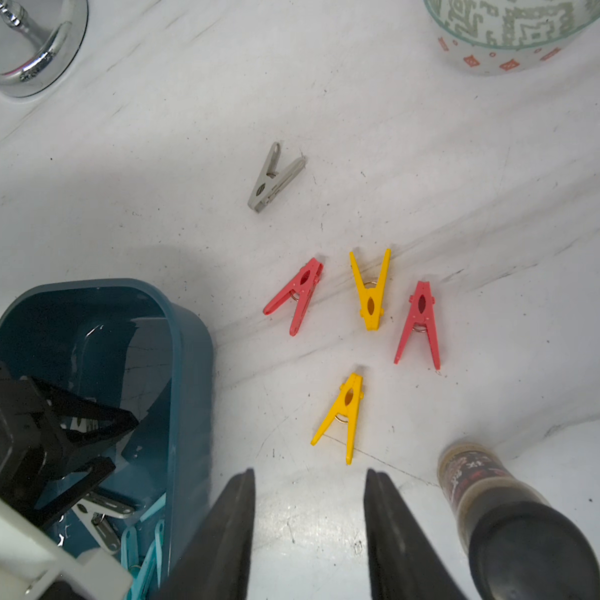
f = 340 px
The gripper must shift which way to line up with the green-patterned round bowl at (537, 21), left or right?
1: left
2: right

2

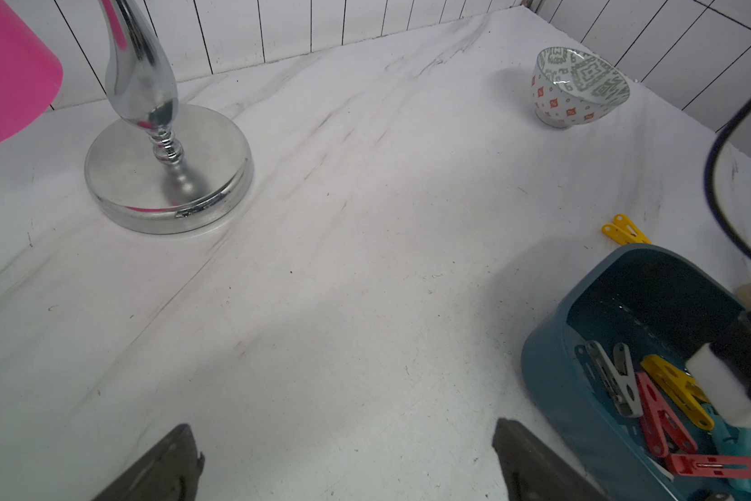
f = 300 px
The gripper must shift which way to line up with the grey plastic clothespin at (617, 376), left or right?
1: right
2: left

1

